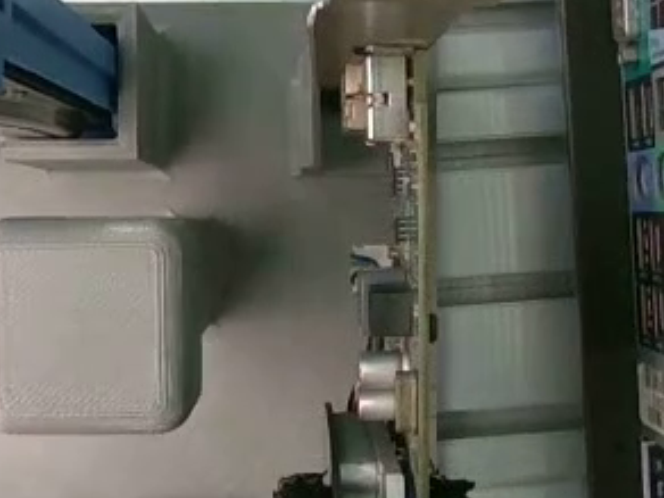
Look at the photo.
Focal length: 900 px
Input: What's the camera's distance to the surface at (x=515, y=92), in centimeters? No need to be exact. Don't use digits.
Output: twenty-six centimetres
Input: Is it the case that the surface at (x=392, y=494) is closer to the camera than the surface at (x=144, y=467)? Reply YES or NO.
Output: YES
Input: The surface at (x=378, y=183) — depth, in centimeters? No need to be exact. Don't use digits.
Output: twenty-six centimetres
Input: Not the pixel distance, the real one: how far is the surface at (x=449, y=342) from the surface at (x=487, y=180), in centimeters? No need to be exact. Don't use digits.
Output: five centimetres
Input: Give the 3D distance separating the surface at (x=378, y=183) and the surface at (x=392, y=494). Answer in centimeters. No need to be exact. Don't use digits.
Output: thirteen centimetres
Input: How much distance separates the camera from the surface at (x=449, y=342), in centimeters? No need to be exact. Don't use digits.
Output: twenty-seven centimetres
